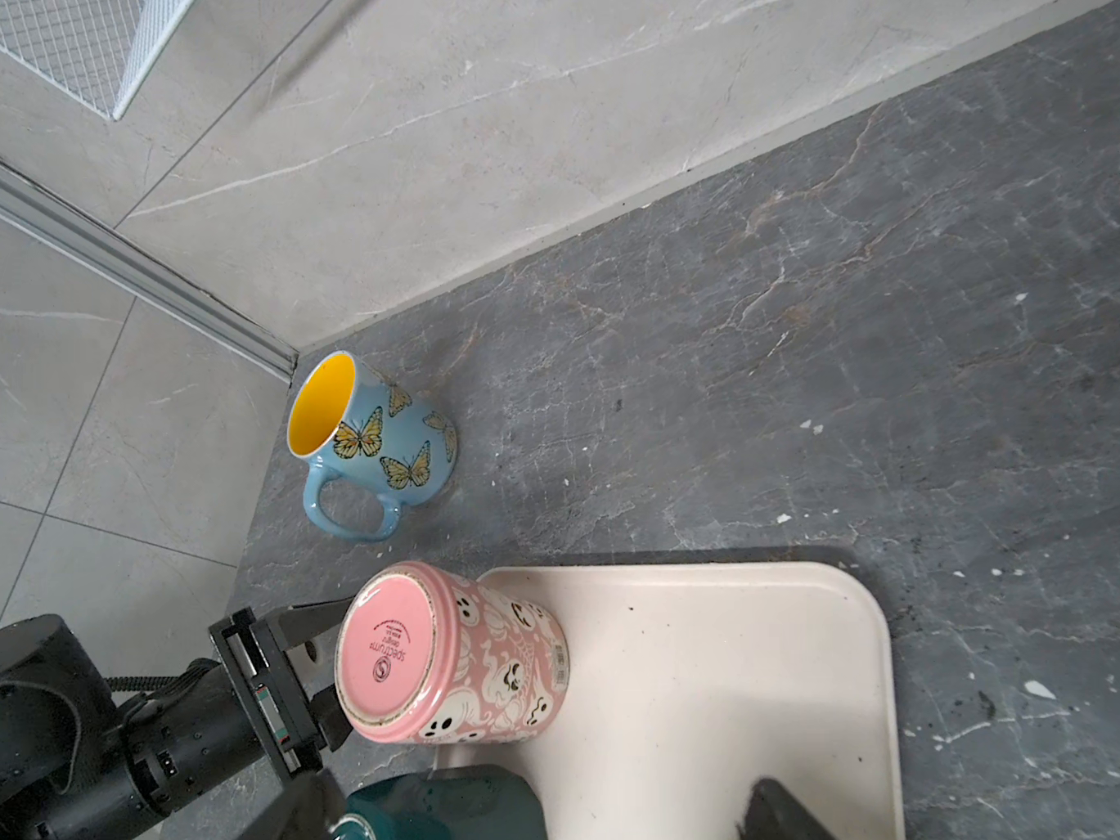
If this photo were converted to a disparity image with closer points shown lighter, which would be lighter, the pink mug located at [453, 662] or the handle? the pink mug
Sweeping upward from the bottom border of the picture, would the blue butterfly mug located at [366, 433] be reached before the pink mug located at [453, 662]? no
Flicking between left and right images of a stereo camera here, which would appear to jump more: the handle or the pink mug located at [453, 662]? the pink mug
